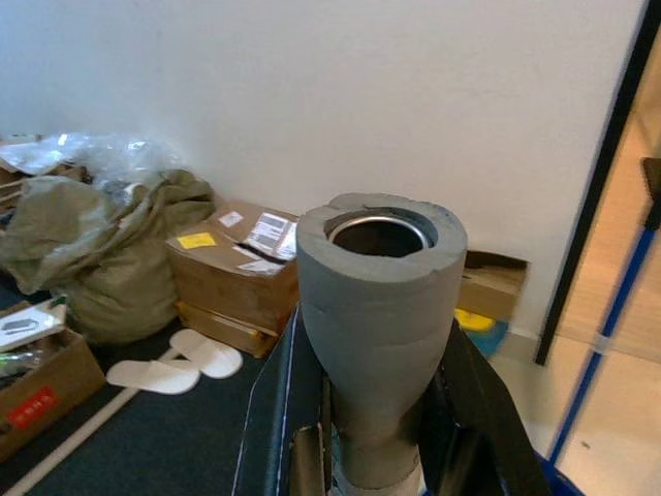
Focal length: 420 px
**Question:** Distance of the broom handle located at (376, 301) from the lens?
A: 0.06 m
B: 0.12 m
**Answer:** A

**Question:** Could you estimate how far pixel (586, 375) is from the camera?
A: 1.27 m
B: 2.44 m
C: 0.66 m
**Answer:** C

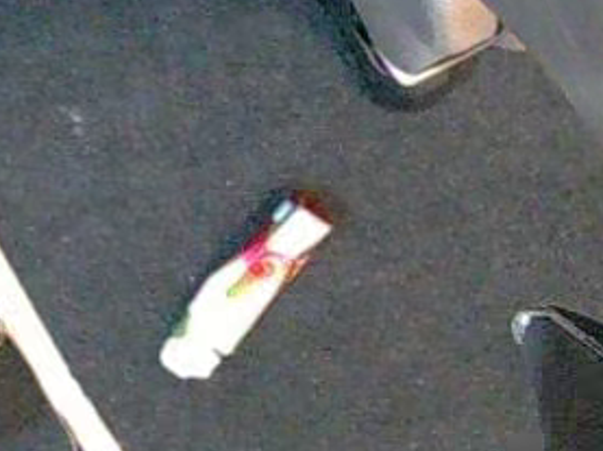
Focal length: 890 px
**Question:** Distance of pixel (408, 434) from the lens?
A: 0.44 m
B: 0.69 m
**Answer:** B

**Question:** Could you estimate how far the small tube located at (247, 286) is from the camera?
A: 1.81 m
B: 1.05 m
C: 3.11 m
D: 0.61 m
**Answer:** D

